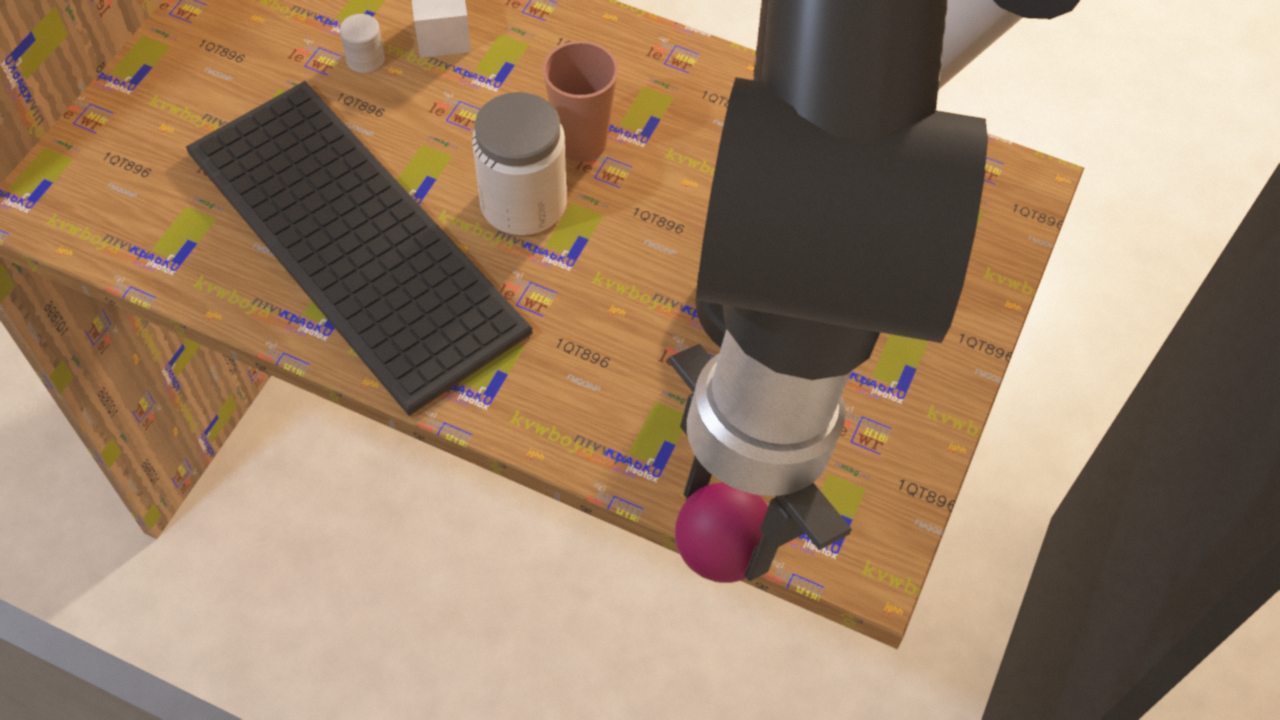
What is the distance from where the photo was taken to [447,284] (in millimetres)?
1241

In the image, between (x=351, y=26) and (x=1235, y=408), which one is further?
(x=351, y=26)

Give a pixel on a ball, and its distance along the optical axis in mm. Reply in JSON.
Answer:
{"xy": [719, 531], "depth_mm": 778}

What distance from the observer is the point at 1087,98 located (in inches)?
89.65

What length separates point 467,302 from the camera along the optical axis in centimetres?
123.2

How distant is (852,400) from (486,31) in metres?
0.533

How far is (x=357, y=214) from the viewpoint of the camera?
4.193ft

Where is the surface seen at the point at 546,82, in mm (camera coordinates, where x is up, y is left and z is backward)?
(244, 82, -1253)

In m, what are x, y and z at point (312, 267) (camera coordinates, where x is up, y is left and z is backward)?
(0.081, 0.286, -1.248)

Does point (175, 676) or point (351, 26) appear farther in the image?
point (175, 676)

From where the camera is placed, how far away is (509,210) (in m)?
1.254

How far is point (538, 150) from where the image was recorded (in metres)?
1.198

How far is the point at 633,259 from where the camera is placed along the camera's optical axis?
1280 mm

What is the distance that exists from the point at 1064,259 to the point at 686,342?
1.066 meters

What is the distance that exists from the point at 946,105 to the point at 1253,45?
1.772 ft

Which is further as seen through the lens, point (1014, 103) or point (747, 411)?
point (1014, 103)

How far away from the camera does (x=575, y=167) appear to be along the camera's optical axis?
1.332 meters

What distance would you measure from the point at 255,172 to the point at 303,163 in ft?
0.143

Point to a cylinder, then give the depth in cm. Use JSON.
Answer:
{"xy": [362, 43], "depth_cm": 135.1}
